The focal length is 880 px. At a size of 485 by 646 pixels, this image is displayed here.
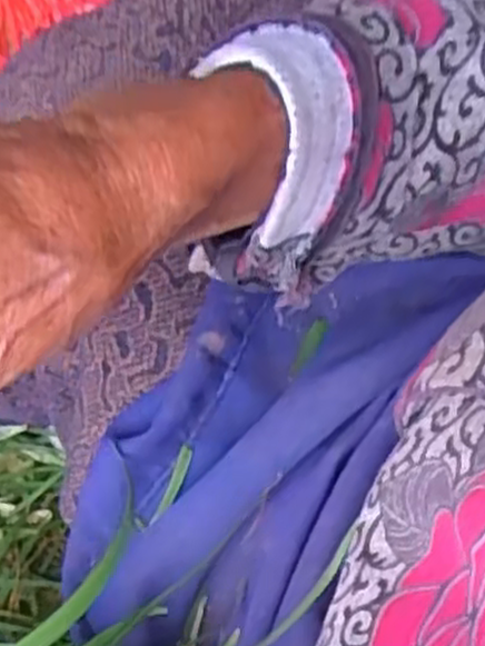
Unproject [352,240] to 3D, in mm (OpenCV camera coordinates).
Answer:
(35, -25, 302)

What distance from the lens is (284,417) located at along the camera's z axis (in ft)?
1.185

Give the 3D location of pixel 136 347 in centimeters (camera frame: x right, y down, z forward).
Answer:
(-4.7, 1.2, 39.3)

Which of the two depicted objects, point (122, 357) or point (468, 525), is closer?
point (468, 525)

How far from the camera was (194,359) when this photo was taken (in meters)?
0.368

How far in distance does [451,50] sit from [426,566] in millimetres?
153

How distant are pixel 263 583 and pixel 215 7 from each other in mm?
269

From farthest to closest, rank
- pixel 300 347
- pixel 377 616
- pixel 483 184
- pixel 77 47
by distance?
pixel 77 47 → pixel 300 347 → pixel 483 184 → pixel 377 616

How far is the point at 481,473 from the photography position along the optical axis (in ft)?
0.746

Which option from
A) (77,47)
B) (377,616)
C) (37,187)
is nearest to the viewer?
(37,187)

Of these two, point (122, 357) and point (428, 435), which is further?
point (122, 357)

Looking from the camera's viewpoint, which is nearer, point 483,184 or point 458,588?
point 458,588

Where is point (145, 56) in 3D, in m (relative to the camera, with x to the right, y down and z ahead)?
(-0.046, -0.119, 0.430)

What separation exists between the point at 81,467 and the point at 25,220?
0.228 m

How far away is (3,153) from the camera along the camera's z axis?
21.5cm

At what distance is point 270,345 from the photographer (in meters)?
0.391

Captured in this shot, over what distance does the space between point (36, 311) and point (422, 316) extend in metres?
0.210

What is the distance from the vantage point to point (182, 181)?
23.2 cm

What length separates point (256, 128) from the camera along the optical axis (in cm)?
25.0

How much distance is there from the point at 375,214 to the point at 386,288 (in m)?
0.116

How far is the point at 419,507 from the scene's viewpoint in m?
0.248

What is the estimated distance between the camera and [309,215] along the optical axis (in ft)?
0.924

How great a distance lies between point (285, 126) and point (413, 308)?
15.6cm
